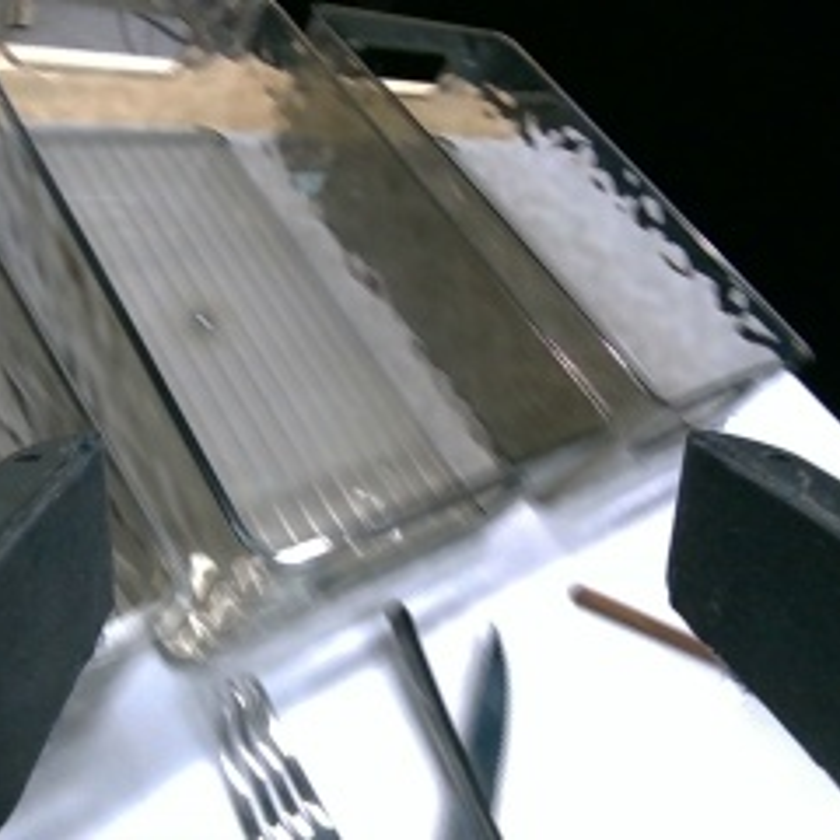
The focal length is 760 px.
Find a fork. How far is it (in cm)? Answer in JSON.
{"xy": [278, 806], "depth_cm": 21.5}
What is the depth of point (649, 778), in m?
0.275
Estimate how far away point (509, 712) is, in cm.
26.6
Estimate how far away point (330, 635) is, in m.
0.256
